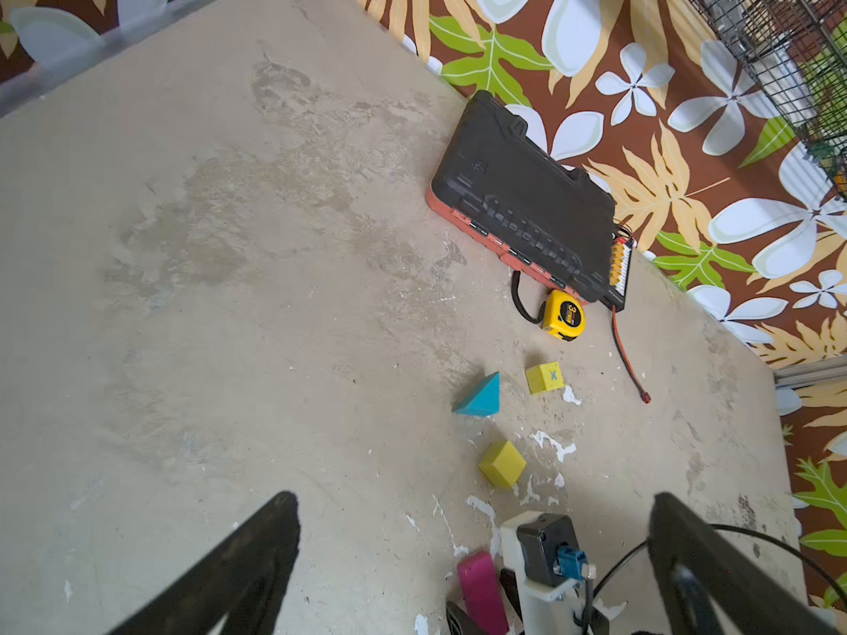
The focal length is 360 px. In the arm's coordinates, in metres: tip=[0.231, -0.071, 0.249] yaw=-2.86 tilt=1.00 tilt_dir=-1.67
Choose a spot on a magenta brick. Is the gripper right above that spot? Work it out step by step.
Magenta brick: pixel (482, 590)
Going straight down, the gripper lands at: (315, 500)
Error right in the picture ≈ 0.146 m
Error up in the picture ≈ -0.069 m
Picture right, in the arm's axes = (cos(yaw), sin(yaw)) = (cos(-2.86), sin(-2.86)) = (-0.961, -0.278)
Picture up, in the arm's axes = (-sin(yaw), cos(yaw)) = (0.278, -0.961)
Move = error right * picture right + error up * picture up = 0.146 * (-0.961, -0.278) + (-0.069) * (0.278, -0.961) = (-0.159, 0.026) m
New position = tip + move = (0.231, -0.071) + (-0.159, 0.026) = (0.072, -0.045) m
Length of the move = sqrt((-0.159)^2 + 0.026^2) = 0.161 m
Lined up (within 0.02 m)? 0.161 >= 0.02, so no
